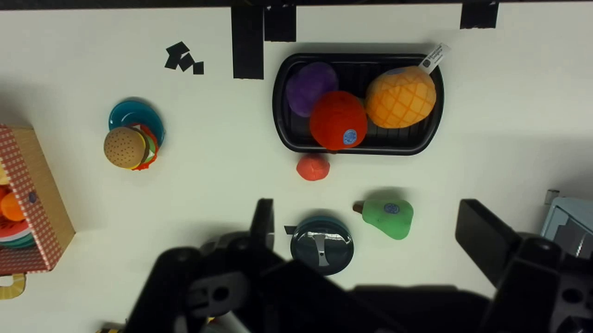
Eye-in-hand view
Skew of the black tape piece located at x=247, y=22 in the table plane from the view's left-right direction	88 deg
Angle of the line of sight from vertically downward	20 deg
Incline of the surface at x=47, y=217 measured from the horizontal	82 deg
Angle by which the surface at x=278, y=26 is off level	1 deg
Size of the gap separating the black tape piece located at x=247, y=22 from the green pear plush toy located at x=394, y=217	26 centimeters
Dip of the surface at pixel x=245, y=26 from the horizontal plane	0 deg
